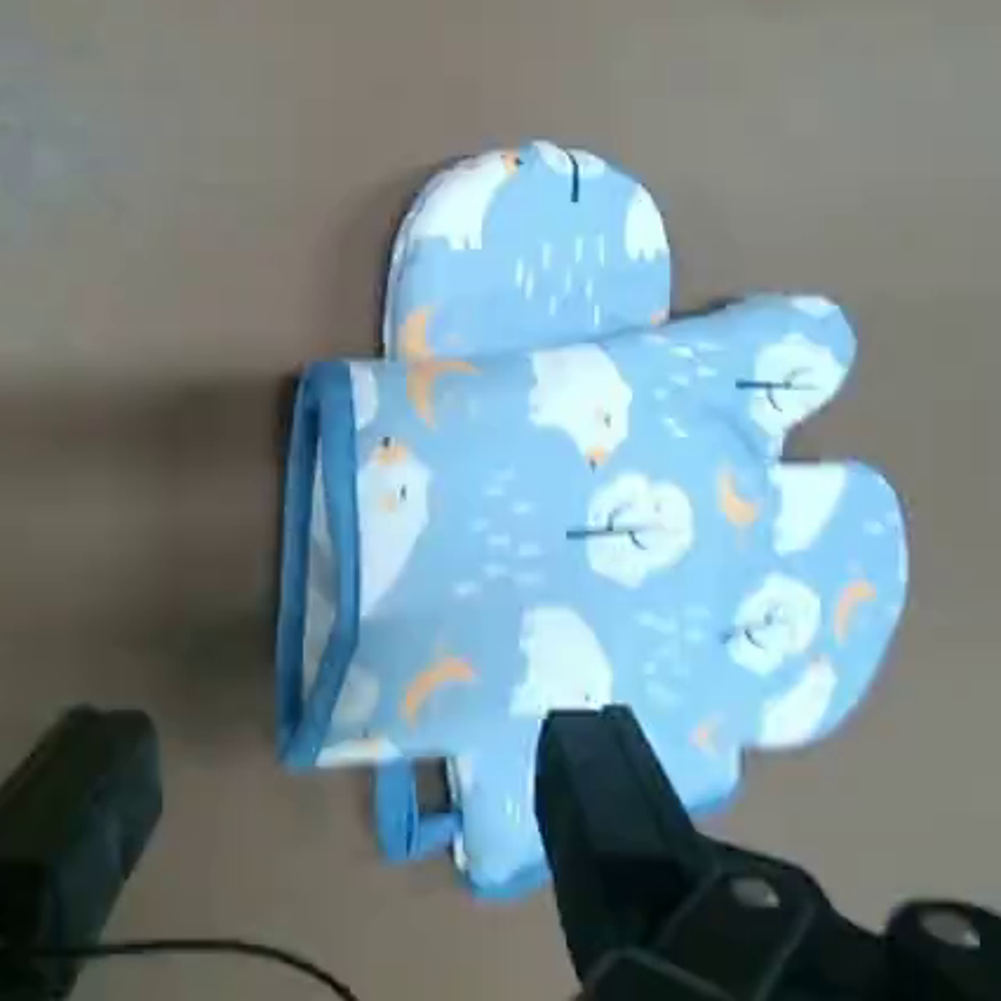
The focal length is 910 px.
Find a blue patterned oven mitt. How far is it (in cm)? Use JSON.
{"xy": [543, 508], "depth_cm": 27.6}
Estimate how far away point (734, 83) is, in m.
0.33
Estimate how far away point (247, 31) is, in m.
0.26
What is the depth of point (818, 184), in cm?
35.8
